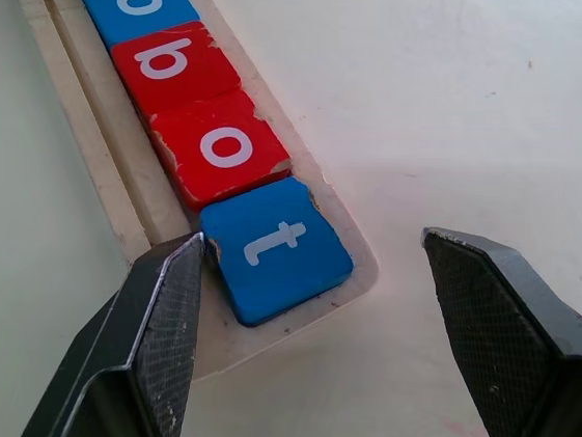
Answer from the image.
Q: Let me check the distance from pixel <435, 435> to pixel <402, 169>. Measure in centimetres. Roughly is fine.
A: 8 cm.
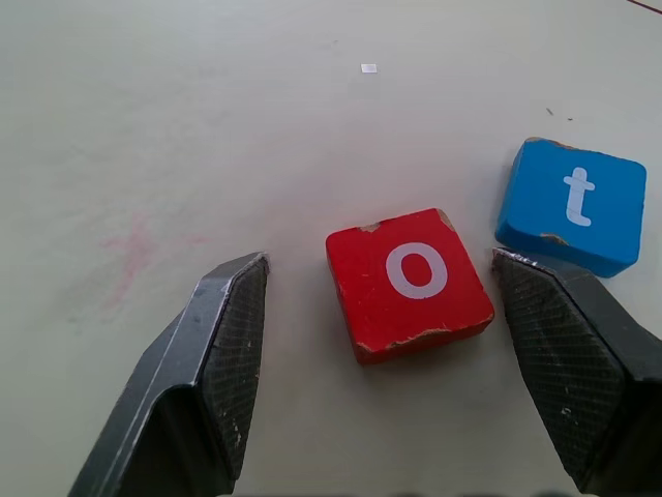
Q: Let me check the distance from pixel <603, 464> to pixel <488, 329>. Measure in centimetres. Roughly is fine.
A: 4 cm.
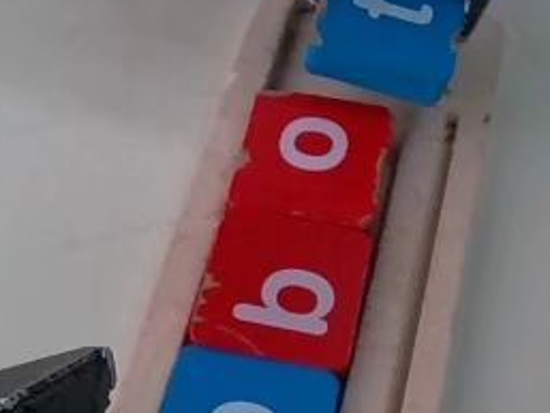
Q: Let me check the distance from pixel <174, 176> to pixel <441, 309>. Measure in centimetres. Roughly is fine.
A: 7 cm.
